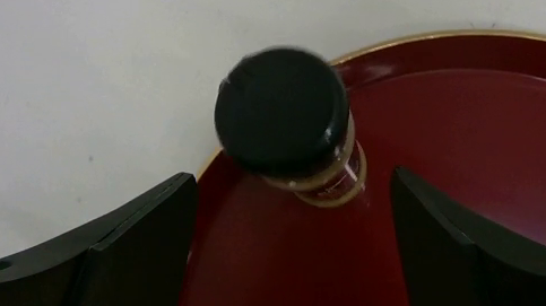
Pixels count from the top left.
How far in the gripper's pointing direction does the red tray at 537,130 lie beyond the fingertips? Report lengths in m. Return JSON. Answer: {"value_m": 0.056}
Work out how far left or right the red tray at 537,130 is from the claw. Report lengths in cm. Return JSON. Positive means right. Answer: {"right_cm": 11.9}
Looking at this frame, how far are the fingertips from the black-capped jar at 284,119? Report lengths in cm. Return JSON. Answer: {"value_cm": 2.8}
